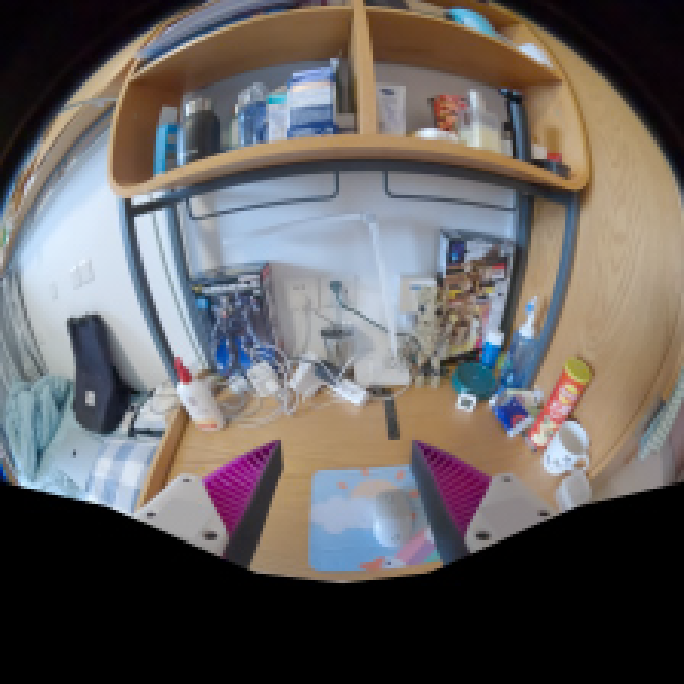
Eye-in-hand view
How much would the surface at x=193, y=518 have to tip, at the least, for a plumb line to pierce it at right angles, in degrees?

32

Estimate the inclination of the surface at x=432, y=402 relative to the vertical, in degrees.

90

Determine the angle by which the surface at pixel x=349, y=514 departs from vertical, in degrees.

89

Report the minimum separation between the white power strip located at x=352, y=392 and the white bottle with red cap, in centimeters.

27.1

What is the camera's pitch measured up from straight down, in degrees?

56

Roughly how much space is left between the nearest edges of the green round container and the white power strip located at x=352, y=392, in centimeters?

21.9

